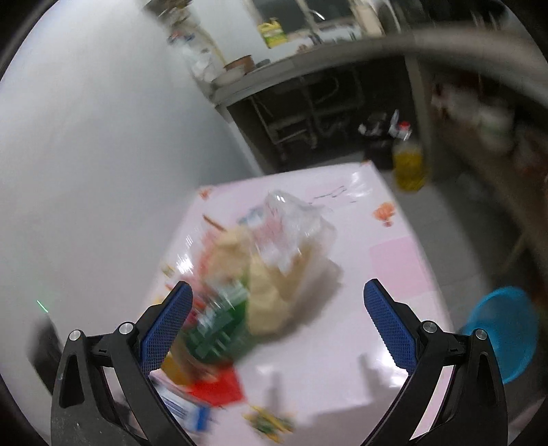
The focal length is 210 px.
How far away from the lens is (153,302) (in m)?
0.41

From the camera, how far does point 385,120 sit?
96.3 centimetres

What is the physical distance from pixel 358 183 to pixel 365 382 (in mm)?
360

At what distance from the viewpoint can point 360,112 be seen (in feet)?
3.85

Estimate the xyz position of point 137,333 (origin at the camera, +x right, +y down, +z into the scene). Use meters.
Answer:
(-0.055, 0.041, 0.060)

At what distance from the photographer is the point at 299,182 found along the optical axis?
500 millimetres

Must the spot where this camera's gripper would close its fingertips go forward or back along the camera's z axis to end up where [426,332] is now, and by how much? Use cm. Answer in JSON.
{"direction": "back", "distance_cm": 7.1}

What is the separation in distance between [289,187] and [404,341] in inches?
18.30

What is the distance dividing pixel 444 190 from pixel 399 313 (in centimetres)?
111.5

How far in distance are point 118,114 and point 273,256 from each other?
0.65 metres

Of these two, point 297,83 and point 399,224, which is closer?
point 399,224

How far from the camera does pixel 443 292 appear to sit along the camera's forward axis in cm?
56.0

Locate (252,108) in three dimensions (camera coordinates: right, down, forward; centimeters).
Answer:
(-20.0, -84.4, 133.8)

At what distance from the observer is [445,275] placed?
59.4 cm

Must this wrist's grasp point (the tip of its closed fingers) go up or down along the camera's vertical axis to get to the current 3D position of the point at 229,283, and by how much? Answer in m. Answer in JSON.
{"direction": "down", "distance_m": 0.032}

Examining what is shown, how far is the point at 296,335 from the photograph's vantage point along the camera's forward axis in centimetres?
25.4

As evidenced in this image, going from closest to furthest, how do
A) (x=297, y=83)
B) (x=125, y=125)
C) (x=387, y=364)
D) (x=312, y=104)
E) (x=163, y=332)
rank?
(x=163, y=332), (x=387, y=364), (x=125, y=125), (x=297, y=83), (x=312, y=104)

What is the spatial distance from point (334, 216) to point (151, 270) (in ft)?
1.61

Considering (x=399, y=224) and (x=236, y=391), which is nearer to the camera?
(x=236, y=391)

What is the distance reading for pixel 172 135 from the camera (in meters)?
0.67

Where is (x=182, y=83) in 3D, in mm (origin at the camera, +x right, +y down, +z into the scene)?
(-455, -662, 738)

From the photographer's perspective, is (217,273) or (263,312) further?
(217,273)

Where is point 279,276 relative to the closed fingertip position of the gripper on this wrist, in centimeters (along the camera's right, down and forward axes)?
(-0.2, 1.7, 9.6)

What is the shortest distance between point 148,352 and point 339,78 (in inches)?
55.76

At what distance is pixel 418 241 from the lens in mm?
748

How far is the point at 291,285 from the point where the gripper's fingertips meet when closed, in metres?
0.11

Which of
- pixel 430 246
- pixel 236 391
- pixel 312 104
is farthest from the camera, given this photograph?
pixel 312 104
